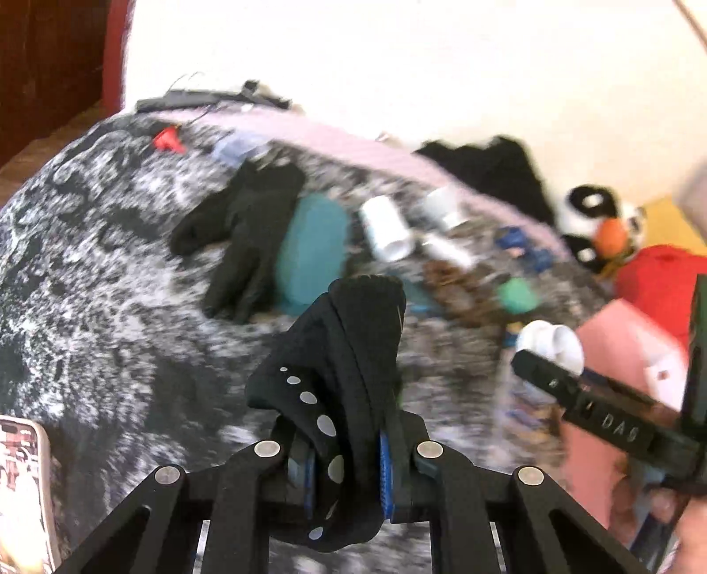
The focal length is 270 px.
Which is the more distant of the spot at [376, 420] and the spot at [190, 510]? spot at [376, 420]
Measure how far the spot at [381, 437] and the spot at [376, 420] are from each other. (in mm) Digits only. 6
How much distance separates the camera from the spot at [258, 473]? (in mm) Digits only. 62
distance from the spot at [287, 431] to the spot at [278, 331]? (in mm) Digits only. 188
camera to the spot at [278, 331] distance pls
(in mm) Digits only. 266
